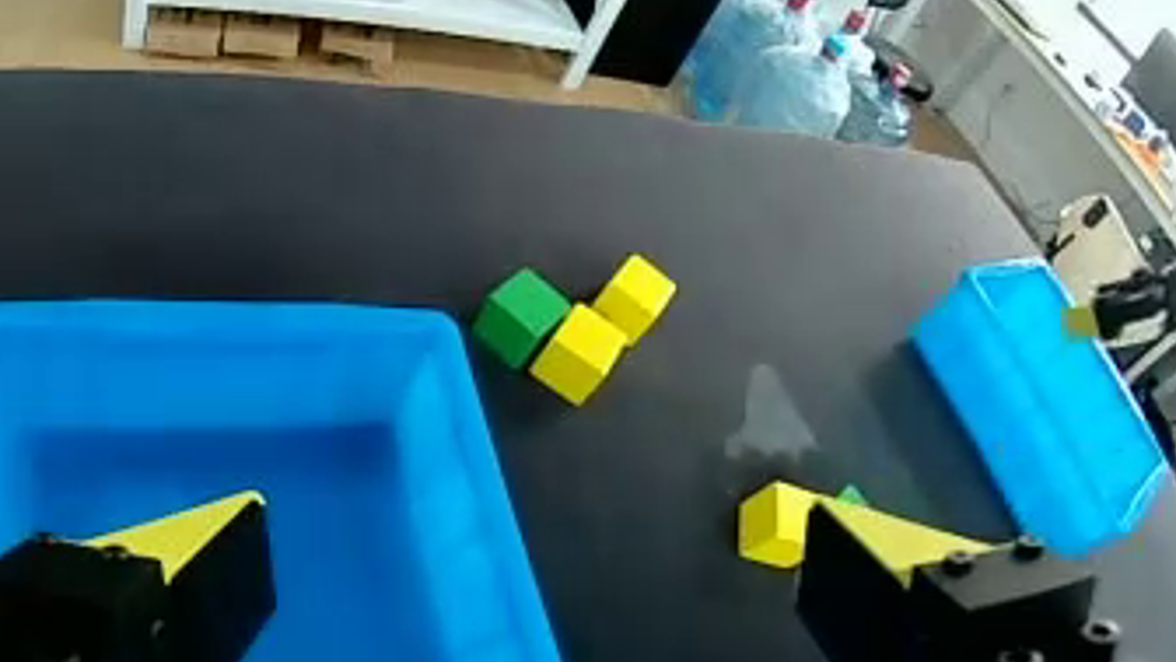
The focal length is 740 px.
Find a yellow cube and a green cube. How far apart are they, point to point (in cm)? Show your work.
Yellow cube: pixel (582, 348), depth ≈ 33.5 cm
Green cube: pixel (526, 309), depth ≈ 33.9 cm
Gap across the image ≈ 3.1 cm
Depth gap = 33.9 − 33.5 = 0.4 cm
Straight-line distance = √(gap across the image² + depth gap²) = √(3.1² + 0.4²) = 3.1 cm
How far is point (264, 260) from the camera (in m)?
0.330
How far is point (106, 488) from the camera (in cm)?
22.9
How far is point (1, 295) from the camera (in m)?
0.257
